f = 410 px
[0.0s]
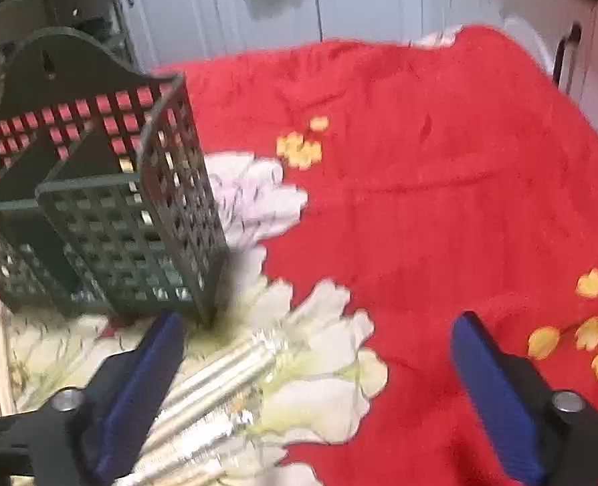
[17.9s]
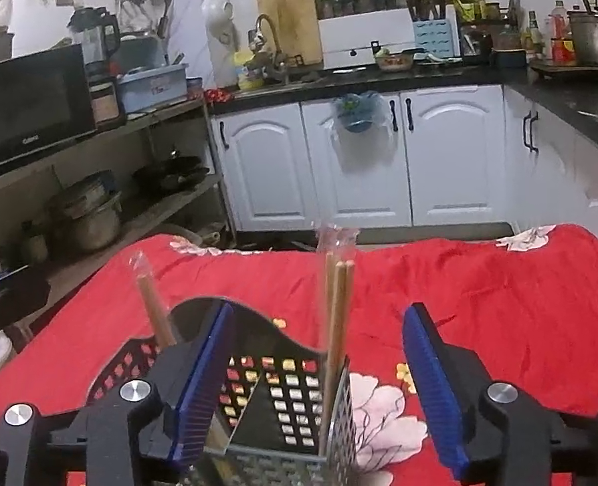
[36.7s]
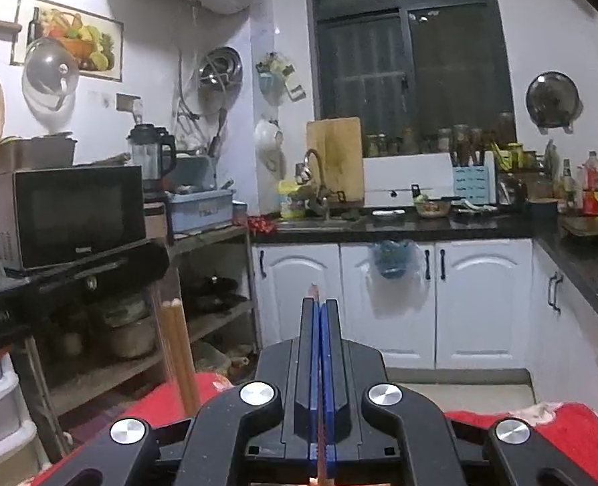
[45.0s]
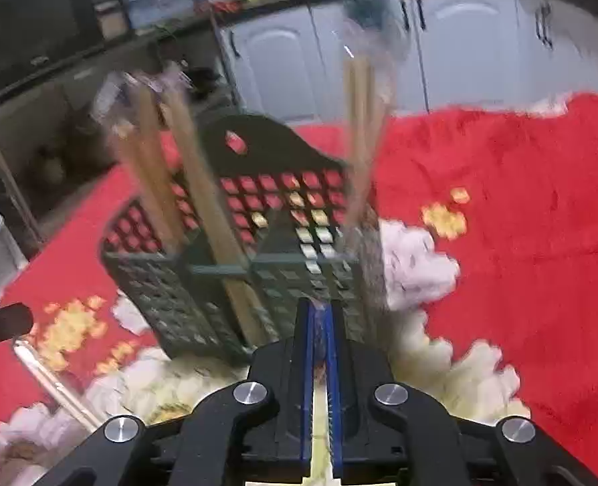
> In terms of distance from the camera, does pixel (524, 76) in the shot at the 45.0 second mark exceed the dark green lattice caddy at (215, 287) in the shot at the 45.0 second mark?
Yep
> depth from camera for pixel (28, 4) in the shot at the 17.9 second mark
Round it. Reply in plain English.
From where the picture was taken, pixel (28, 4) in the shot at the 17.9 second mark is about 44 inches away.
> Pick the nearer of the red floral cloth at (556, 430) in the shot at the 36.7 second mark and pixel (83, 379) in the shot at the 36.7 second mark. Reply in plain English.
Checking the red floral cloth at (556, 430) in the shot at the 36.7 second mark against pixel (83, 379) in the shot at the 36.7 second mark, the one with less depth is the red floral cloth at (556, 430) in the shot at the 36.7 second mark.
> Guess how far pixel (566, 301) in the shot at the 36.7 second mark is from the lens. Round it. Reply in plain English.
Pixel (566, 301) in the shot at the 36.7 second mark has a depth from the camera of 37 inches.
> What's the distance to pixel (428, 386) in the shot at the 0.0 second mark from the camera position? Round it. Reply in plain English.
The camera sees pixel (428, 386) in the shot at the 0.0 second mark at a depth of 7 inches.
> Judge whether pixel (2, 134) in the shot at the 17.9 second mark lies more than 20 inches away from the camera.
Yep
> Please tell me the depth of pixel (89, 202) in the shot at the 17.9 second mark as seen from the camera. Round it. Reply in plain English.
Pixel (89, 202) in the shot at the 17.9 second mark lies at roughly 45 inches from the camera.
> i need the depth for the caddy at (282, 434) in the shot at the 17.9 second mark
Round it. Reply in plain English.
The camera sees the caddy at (282, 434) in the shot at the 17.9 second mark at a depth of 12 inches.
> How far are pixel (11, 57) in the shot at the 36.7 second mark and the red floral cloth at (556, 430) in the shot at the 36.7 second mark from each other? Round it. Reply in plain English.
The estimated distance from the red floral cloth at (556, 430) in the shot at the 36.7 second mark to pixel (11, 57) in the shot at the 36.7 second mark is 70 inches.
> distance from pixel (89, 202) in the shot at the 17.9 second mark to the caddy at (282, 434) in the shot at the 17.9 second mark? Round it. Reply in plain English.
Pixel (89, 202) in the shot at the 17.9 second mark and the caddy at (282, 434) in the shot at the 17.9 second mark sit about 43 inches from each other.
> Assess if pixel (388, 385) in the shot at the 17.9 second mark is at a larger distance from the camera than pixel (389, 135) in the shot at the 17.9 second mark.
Nope
